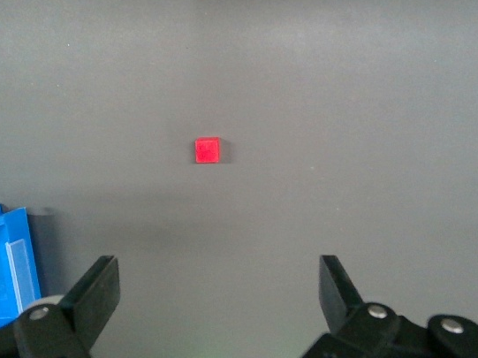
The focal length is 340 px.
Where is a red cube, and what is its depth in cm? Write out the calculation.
Position in the image: (208, 146)
Edge pixels: (208, 137), (208, 163)
Apparent size = 163 - 137 = 26 px
Physical size ≈ 4.2 cm
Depth = focal length × physical size / apparent size = 340 × 4.2 / 26 = 54.9 cm
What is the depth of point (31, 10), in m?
0.55
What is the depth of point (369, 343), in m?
0.09
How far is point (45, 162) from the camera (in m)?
0.59
